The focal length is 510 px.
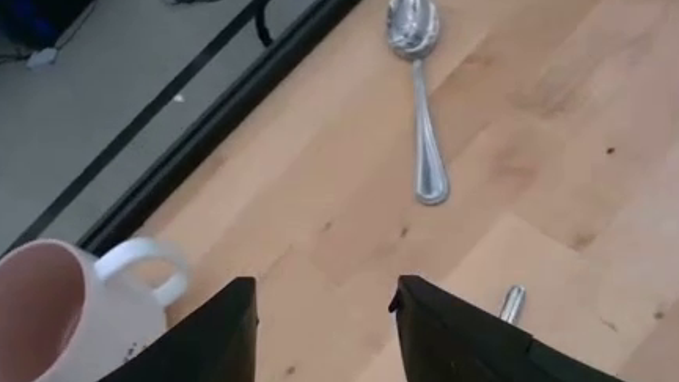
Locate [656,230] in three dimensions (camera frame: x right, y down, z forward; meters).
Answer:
(0.169, 0.022, 0.292)

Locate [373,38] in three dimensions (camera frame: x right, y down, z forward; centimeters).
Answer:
(2.5, -12.0, 41.6)

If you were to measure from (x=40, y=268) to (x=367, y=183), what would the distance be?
8.69 inches

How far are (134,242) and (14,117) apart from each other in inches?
82.47

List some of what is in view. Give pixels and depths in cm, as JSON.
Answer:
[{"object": "white mug", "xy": [40, 323], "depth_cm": 31.0}]

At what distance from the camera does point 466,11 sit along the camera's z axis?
40.3 centimetres

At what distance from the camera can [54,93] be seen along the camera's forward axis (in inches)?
76.69

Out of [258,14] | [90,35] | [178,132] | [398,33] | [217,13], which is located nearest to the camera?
[398,33]

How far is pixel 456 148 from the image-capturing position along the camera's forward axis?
0.35 metres

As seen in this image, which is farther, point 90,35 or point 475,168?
point 90,35

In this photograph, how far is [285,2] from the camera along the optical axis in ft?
5.45

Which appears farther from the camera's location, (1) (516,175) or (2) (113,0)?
(2) (113,0)

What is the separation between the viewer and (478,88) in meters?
0.37

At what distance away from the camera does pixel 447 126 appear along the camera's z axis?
35.9cm

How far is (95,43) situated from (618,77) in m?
2.12

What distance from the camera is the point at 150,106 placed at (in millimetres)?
1733

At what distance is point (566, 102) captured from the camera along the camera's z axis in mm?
344

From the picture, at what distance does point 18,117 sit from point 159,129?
77.2cm
